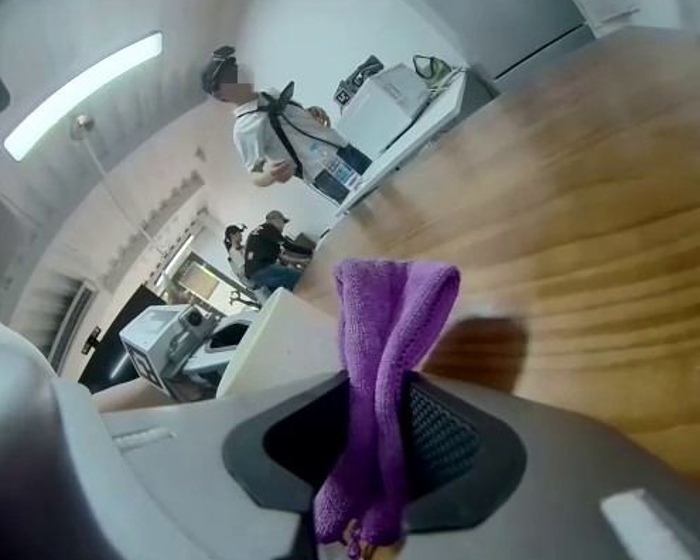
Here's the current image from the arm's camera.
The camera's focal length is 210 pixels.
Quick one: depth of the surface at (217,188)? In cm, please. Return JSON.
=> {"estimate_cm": 359.6}
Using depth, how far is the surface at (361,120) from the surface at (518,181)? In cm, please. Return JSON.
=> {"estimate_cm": 93.7}
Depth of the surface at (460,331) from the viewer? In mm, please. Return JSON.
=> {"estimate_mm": 121}
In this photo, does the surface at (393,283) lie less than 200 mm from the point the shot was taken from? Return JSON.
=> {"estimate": true}
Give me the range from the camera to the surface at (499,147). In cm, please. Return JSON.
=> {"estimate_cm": 18.9}
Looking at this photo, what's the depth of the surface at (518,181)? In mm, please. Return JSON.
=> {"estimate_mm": 140}
